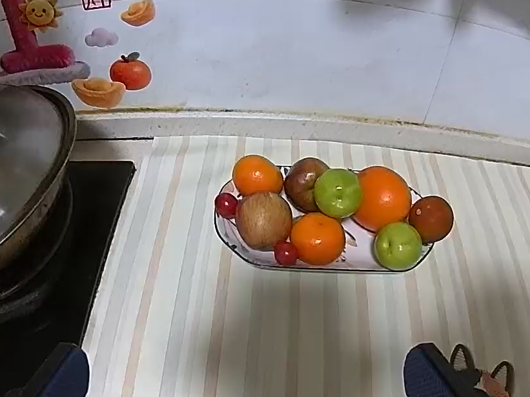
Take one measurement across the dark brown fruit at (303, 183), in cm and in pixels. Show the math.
Actual size: about 6.3 cm
Endpoints: (297, 208), (310, 157)
Size in pixels = sqrt((310 - 297)^2 + (208 - 157)^2) = 53 px
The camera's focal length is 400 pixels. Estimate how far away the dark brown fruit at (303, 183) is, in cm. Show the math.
Depth = focal length * actual size / size in pixels = 400 * 6.3 / 53 = 47.5 cm
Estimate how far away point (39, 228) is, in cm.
36.9
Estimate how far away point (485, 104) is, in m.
0.51
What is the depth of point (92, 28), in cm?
45.9
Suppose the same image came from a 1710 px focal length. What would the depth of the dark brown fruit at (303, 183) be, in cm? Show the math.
Depth = focal length * actual size / size in pixels = 1710 * 6.3 / 53 = 203.3 cm
